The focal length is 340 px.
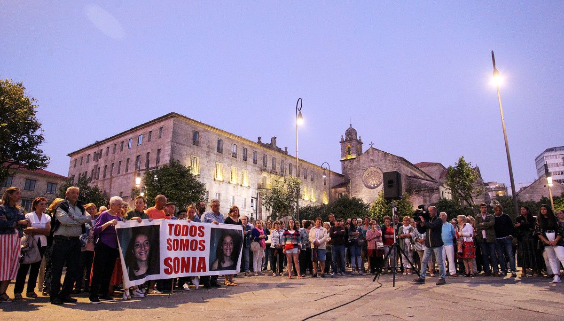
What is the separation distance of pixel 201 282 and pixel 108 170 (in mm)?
48583

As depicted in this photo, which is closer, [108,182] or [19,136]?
[19,136]

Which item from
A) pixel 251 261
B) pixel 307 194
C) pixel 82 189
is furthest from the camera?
pixel 307 194

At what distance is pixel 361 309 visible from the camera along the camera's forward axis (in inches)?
215

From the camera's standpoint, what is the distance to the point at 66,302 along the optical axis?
6137 mm

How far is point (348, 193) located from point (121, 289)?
49.4m

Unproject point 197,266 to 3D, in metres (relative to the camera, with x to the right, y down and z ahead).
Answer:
(-2.02, 2.54, 8.05)

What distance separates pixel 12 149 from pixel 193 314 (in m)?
21.0

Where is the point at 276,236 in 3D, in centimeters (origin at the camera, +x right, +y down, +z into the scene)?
(-22, 289, 1284)

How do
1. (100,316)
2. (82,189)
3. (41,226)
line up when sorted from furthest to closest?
(82,189) → (41,226) → (100,316)

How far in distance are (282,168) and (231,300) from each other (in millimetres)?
53154

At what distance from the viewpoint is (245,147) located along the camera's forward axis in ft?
175

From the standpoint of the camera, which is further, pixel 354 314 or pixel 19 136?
pixel 19 136

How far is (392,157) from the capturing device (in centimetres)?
5275

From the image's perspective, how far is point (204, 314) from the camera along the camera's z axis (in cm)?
522

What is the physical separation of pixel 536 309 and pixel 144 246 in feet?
23.9

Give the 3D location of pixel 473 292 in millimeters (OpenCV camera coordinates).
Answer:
(4191, 2873, 7348)

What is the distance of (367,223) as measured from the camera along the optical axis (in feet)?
43.2

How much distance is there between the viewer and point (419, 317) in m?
4.94

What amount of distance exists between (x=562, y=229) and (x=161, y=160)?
135 feet

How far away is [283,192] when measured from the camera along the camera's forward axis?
42750 millimetres

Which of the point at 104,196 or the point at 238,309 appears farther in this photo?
the point at 104,196

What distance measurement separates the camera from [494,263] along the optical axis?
34.6 ft
